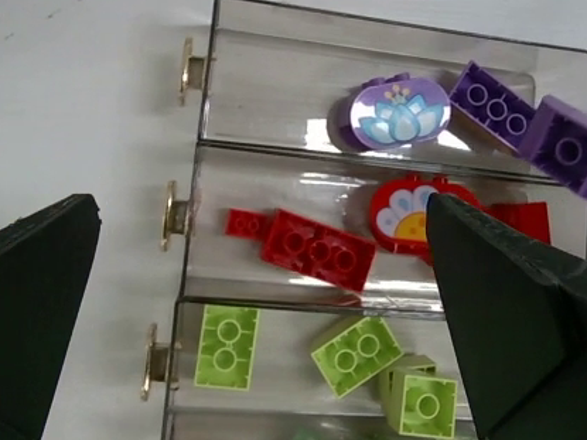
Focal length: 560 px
Looking down the gripper's axis, how far ahead of the tips is the purple brick located at (566, 143) (cm)?
9.2 cm
Along the approach vector, what's the offset from the TCP to the lime yellow-green brick located at (355, 348) (cm)?
3.2 cm
Determine whether the purple brick located at (566, 143) is positioned to the right of the gripper in the frame. Reply YES or NO.
YES
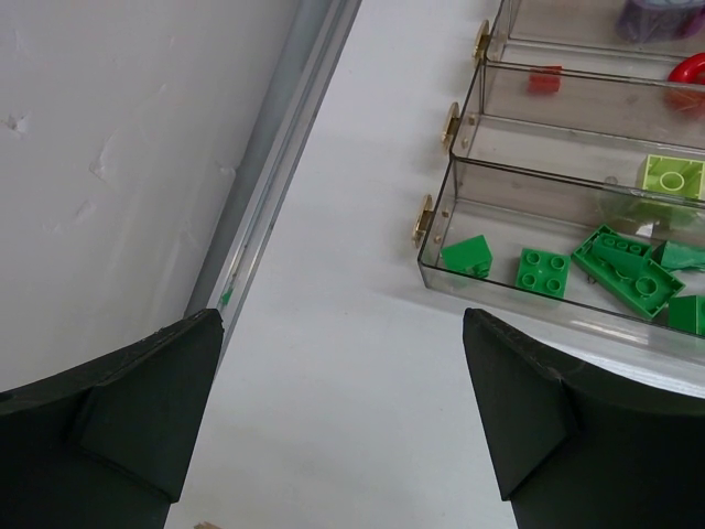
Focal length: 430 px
Looking down the gripper's axis, how far ahead of the tips is the green brick located at (542, 274) (cm)?
10.1 cm
Determine whether the green brick located at (542, 274) is positioned to the right of the gripper in the frame. Reply YES or NO.
YES
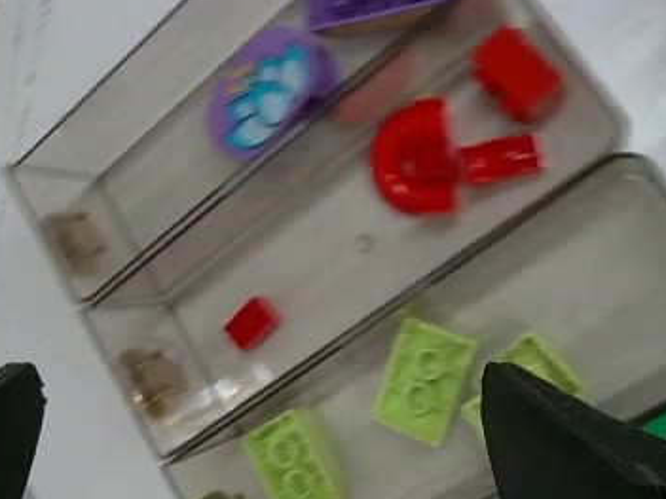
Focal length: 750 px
Looking down the gripper's axis, how far ahead of the tips is the lime brick located at (289, 450) (cm)?
8.3 cm
Determine whether the small red brick located at (513, 71) is positioned to the right of the gripper in the frame. Reply YES or NO.
YES
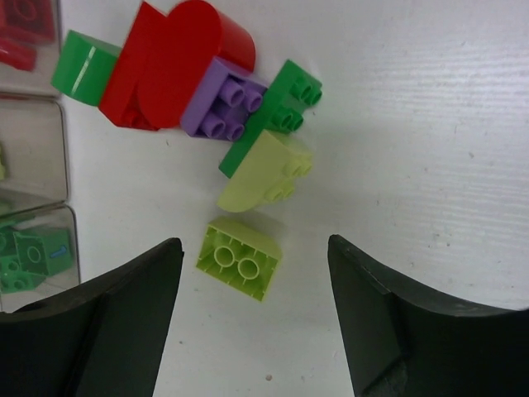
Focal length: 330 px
Looking down the gripper's axis, how far ahead of the tips is the purple brick located at (228, 94) (cm)?
3.4 cm
Determine whether the lime yellow-green brick located at (278, 159) is positioned to the right of the gripper in the frame. Reply YES or NO.
YES
